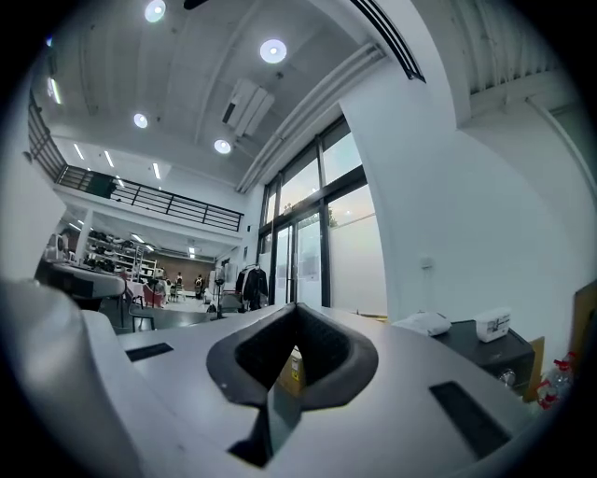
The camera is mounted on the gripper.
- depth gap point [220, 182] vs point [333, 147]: 2.27 m
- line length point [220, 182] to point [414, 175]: 5.83 m
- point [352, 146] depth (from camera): 2.24 m
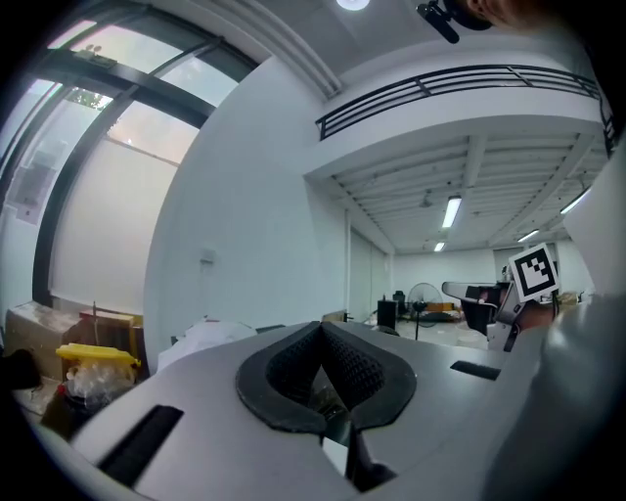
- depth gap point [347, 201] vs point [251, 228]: 1.36 m
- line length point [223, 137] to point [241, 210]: 0.69 m
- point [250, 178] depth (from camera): 1.20 m
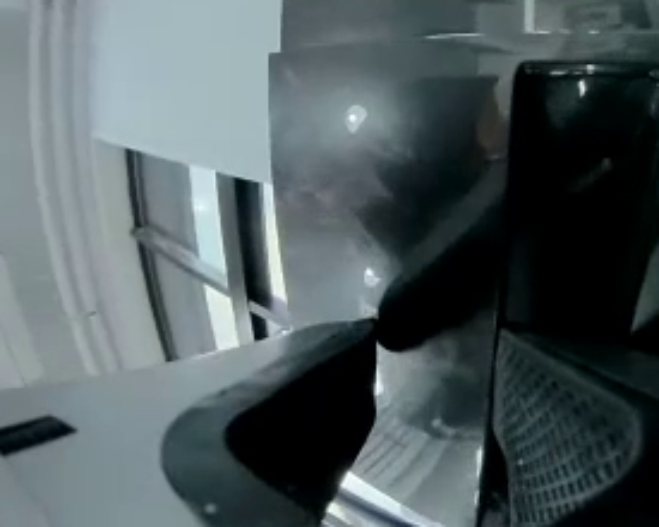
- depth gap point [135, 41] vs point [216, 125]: 0.42 m
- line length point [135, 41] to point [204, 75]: 1.02 m
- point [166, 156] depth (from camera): 2.18 m
